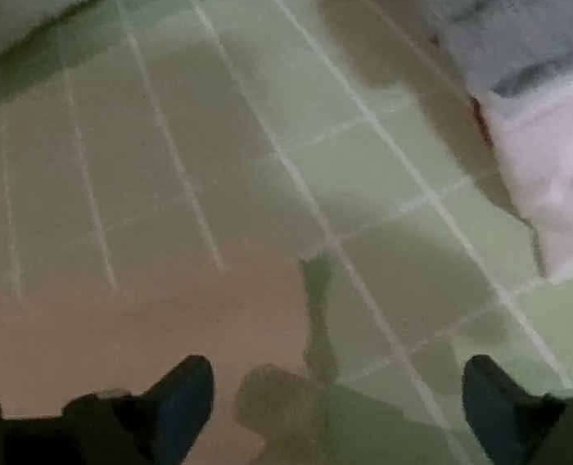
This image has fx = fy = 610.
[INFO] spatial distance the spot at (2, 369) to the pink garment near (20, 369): 8 millimeters
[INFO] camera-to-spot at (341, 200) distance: 210 millimeters
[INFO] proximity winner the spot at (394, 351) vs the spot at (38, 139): the spot at (394, 351)
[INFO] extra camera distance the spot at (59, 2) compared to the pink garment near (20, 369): 63 millimeters
